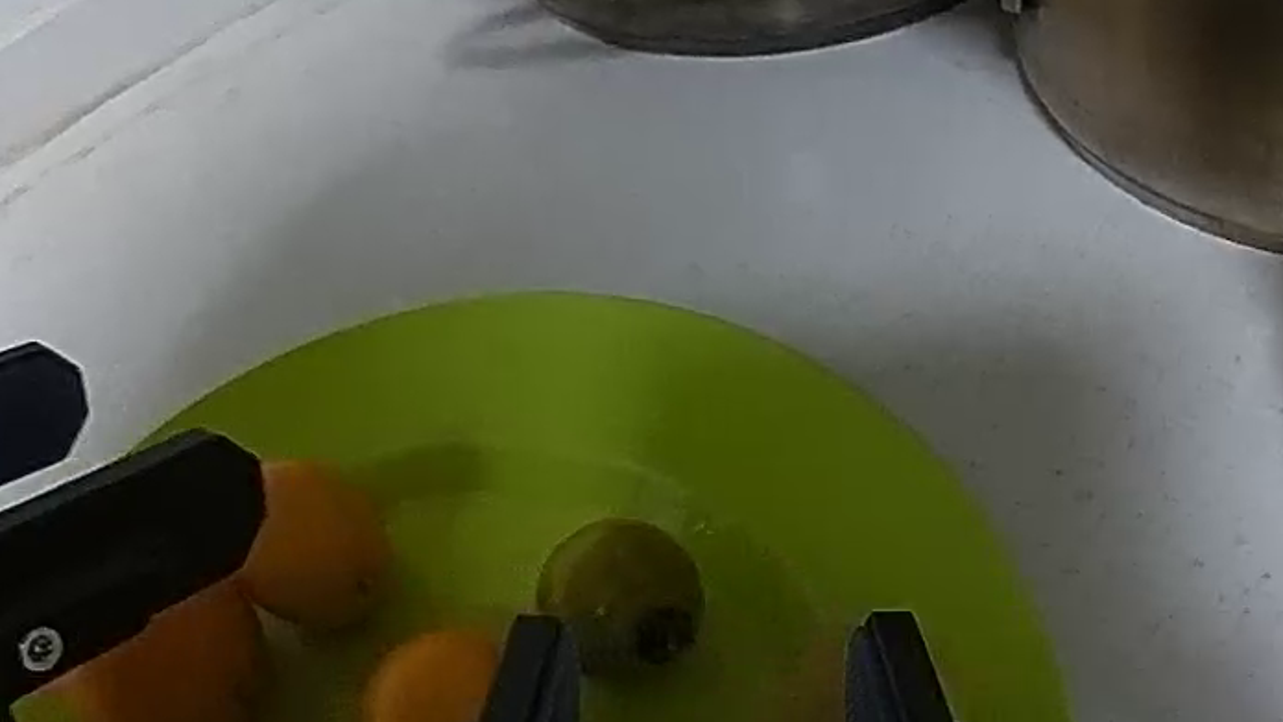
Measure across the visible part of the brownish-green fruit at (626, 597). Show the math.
Physical size ≈ 2.8 cm
Opposite edges: (576, 532), (674, 659)
Apparent size = sqrt((674 - 576)^2 + (659 - 532)^2) = 160 px
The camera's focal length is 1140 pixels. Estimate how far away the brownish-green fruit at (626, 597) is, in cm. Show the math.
Distance = focal length * physical size / apparent size = 1140 * 2.8 / 160 = 19.9 cm
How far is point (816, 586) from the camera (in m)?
0.20
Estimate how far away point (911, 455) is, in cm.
20.0
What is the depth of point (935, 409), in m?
0.23
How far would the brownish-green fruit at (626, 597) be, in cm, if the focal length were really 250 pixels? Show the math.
Distance = focal length * physical size / apparent size = 250 * 2.8 / 160 = 4.4 cm
